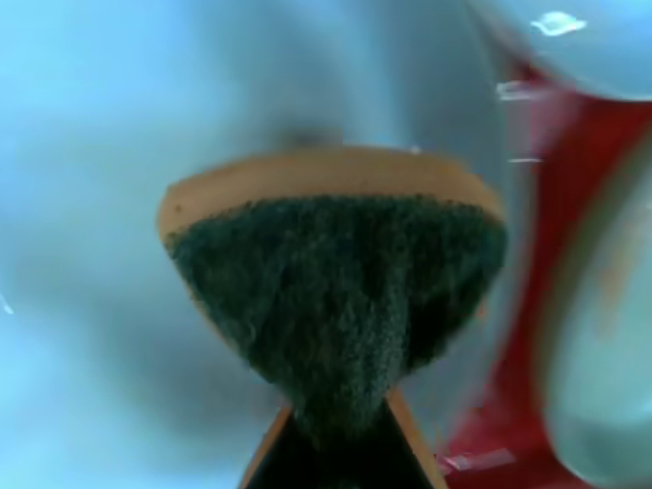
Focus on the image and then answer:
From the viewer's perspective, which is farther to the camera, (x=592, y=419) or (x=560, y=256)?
(x=592, y=419)

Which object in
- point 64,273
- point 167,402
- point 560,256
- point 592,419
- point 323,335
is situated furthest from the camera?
point 592,419

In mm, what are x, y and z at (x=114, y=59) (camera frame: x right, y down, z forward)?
(-37, -33, 85)

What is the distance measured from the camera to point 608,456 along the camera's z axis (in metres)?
0.208

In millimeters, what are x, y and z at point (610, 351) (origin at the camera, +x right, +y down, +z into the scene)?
(115, 43, 185)

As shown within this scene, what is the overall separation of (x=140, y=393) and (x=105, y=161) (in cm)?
5.6

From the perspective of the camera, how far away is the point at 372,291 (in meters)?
0.077

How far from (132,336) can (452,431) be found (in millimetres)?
116

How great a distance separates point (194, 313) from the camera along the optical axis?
0.110 metres

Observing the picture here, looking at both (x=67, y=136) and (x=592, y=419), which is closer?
(x=67, y=136)

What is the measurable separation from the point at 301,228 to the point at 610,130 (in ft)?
0.360

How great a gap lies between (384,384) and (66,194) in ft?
0.224

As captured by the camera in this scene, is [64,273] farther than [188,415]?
No

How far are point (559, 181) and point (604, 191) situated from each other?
0.062ft

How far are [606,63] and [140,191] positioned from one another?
115 mm

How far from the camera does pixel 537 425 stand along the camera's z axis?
0.187 m

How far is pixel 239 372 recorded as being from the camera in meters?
0.121

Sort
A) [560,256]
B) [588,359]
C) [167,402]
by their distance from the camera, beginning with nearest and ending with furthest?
[167,402]
[560,256]
[588,359]

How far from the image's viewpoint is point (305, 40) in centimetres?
9.6

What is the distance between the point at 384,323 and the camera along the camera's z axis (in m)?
0.077

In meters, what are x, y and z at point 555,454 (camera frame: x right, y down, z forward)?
(0.098, 0.090, 0.197)

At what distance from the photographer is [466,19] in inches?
4.19

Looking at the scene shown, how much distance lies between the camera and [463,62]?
0.110 m
